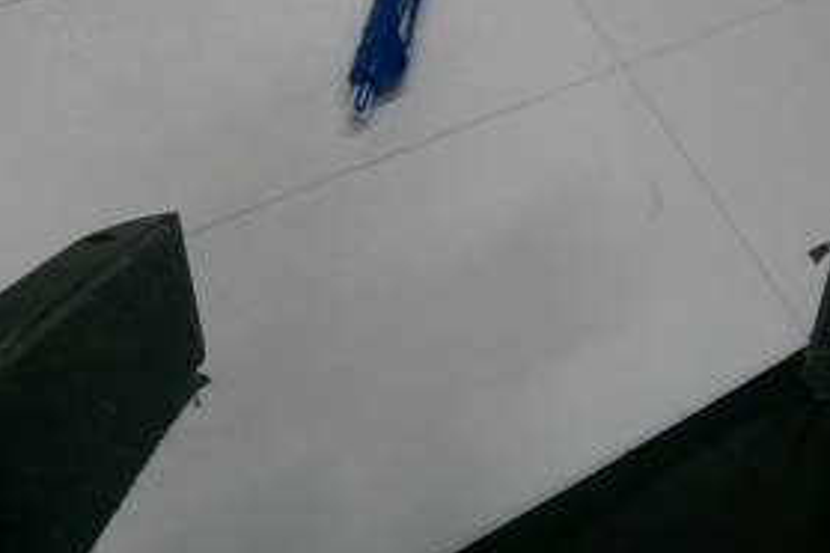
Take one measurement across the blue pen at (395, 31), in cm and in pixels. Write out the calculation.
Physical size ≈ 1.5 cm
Edges: (366, 22), (411, 37)
Size in the image = √((411 − 366)² + (37 − 22)²) = 47 px
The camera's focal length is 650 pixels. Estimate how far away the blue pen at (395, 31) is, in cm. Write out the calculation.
Depth = focal length × physical size / size in the image = 650 × 1.5 / 47 = 20.7 cm
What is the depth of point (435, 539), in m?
0.16
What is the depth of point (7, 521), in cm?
6.0
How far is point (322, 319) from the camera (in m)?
0.17
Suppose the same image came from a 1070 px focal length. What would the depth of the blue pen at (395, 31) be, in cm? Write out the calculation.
Depth = focal length × physical size / size in the image = 1070 × 1.5 / 47 = 34.1 cm
